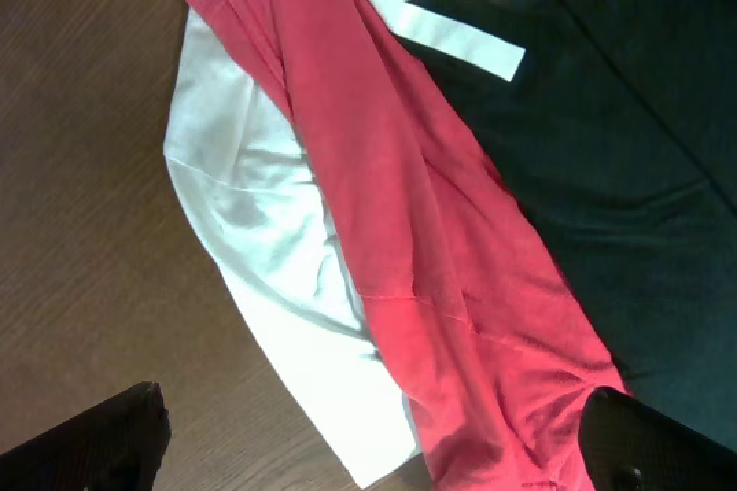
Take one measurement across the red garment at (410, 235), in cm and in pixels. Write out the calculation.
Real span ≈ 8.5 cm
Edges: (348, 267), (503, 189)
Apparent span = √((503 − 348)² + (267 − 189)²) = 174 px
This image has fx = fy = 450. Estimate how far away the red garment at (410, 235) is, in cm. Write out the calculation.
Depth = focal length × real span / apparent span = 450 × 8.5 / 174 = 22.0 cm
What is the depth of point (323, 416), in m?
0.256
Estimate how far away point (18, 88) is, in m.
0.248
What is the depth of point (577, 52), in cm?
19.9
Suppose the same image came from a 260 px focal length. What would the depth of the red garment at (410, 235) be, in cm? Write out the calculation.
Depth = focal length × real span / apparent span = 260 × 8.5 / 174 = 12.7 cm
